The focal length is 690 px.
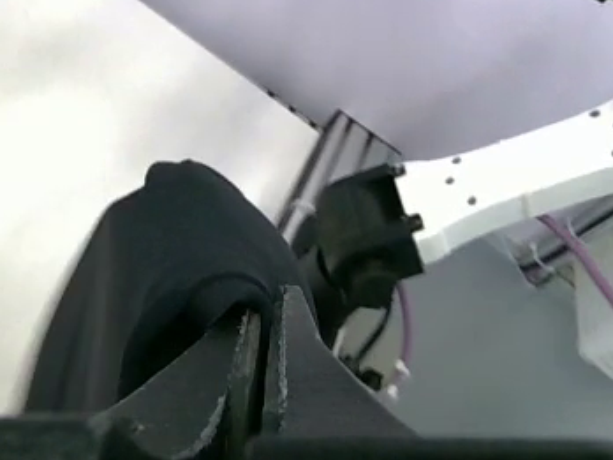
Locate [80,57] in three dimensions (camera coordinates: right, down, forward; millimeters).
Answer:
(-209, -160, 631)

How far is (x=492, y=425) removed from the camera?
65.4cm

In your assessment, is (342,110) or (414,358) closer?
(414,358)

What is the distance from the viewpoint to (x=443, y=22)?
70.8 cm

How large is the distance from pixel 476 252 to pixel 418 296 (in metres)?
0.139

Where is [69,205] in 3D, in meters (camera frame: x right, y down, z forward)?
(-0.184, -0.019, 0.533)

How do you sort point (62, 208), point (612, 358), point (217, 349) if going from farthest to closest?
point (612, 358) > point (62, 208) > point (217, 349)

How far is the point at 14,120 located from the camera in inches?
21.60

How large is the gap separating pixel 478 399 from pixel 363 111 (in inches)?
13.47

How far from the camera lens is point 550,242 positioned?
0.813m

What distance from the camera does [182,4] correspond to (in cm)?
77.0

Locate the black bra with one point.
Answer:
[145,281]

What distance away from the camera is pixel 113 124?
0.607 metres

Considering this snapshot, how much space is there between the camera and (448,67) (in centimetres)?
73.9

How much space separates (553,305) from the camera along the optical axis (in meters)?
0.826

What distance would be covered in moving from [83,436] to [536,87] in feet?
2.470

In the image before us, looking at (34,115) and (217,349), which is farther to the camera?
(34,115)

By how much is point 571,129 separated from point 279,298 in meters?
0.393
